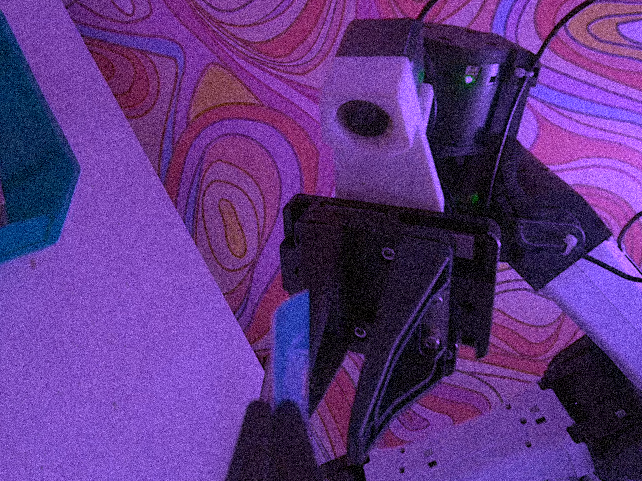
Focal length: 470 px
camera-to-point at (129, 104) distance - 71.2 centimeters
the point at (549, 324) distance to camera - 80.6 centimeters
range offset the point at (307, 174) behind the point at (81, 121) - 19.9 centimeters
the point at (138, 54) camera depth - 68.9 centimeters
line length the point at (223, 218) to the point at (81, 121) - 28.0 centimeters
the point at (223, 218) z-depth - 76.2 centimeters
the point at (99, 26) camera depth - 67.7 centimeters
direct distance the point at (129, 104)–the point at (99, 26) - 12.4 centimeters
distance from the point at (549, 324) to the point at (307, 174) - 43.5 centimeters
